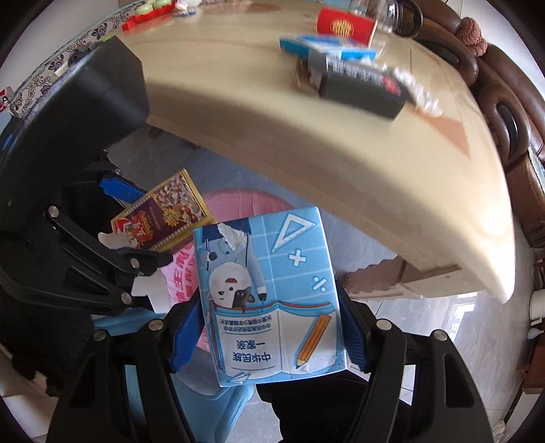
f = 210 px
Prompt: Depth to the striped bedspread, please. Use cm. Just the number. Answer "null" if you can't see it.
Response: null

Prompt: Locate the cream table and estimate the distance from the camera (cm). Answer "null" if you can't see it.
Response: column 374, row 163, 14.1 cm

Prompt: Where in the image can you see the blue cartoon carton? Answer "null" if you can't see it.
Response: column 268, row 292

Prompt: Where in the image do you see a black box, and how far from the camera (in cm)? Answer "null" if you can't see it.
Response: column 360, row 85, 13.1 cm

